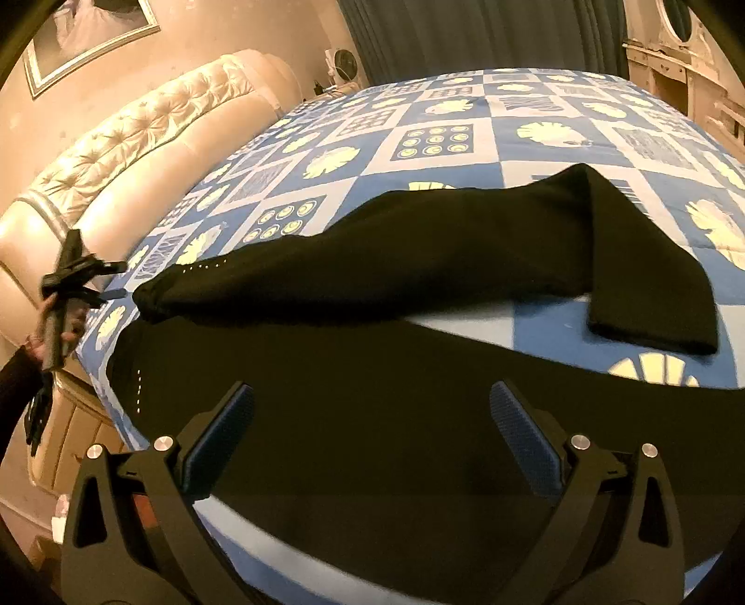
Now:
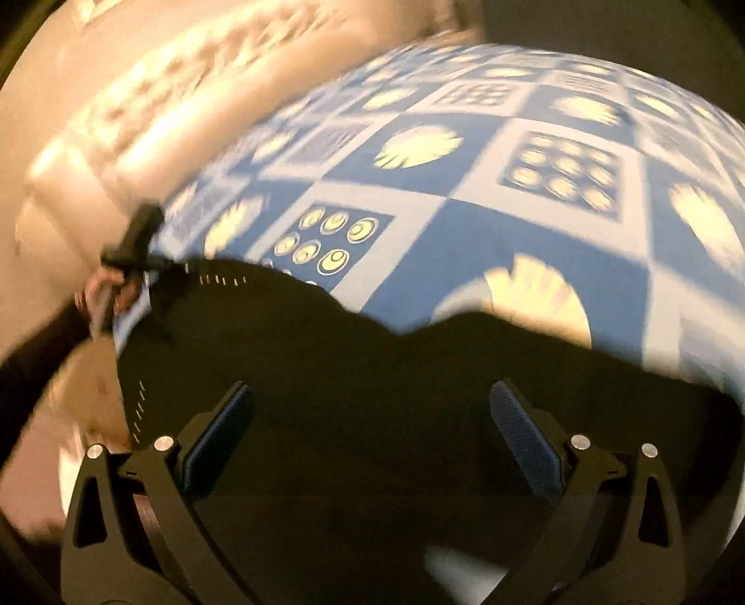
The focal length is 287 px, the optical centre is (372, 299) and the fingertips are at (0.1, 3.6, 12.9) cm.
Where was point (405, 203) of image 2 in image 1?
[331, 187]
